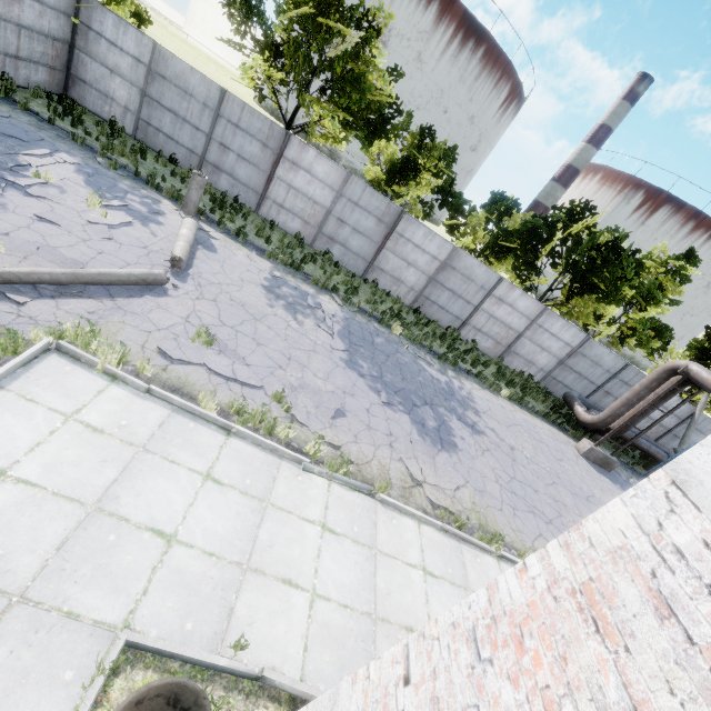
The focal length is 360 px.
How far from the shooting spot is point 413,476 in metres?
7.83

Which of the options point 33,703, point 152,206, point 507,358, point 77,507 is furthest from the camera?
point 507,358

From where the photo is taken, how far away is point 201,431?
5887 millimetres

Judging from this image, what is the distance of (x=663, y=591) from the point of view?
162 centimetres

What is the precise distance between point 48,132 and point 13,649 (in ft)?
47.4

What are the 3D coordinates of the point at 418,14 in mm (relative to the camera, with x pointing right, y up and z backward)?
(10472, 56810, -59312)

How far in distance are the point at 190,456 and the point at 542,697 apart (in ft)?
16.5

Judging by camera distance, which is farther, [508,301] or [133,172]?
[508,301]

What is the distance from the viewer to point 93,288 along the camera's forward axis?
23.3ft

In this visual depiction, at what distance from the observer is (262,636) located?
4.13 metres

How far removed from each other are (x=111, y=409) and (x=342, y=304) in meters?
9.29

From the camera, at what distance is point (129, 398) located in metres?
5.64

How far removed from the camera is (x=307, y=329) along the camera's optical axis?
1060 cm

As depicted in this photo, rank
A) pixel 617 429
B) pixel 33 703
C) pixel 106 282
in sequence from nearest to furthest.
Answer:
pixel 33 703
pixel 106 282
pixel 617 429

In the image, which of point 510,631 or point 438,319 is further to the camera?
point 438,319

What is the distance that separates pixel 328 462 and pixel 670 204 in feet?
327

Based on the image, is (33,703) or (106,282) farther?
(106,282)

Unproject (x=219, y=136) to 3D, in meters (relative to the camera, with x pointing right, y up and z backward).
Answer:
(-5.77, 9.30, -15.07)

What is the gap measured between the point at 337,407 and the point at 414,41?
253ft

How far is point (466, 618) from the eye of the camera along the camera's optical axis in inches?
98.0

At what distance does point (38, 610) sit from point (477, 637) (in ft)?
13.1

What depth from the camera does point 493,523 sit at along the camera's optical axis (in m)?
8.23

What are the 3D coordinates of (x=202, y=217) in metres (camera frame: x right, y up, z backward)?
(-5.40, 4.89, -12.58)
